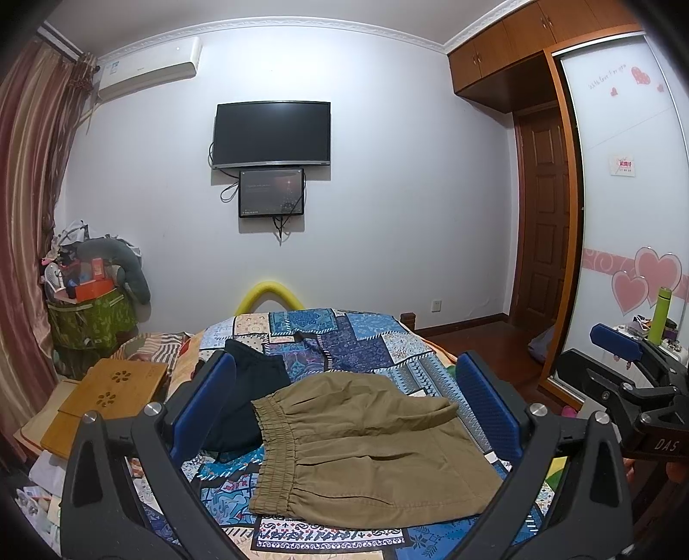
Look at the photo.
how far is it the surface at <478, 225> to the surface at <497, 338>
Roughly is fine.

1.0 m

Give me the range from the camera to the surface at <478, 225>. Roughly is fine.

2.0 m

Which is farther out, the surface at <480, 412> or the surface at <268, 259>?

the surface at <268, 259>

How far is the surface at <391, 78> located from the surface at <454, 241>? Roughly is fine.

1.4 m

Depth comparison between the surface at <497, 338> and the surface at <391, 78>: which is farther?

the surface at <497, 338>

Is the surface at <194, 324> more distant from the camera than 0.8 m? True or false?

true

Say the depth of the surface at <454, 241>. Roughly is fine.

2.0 m

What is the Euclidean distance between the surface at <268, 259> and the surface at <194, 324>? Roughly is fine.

0.7 m

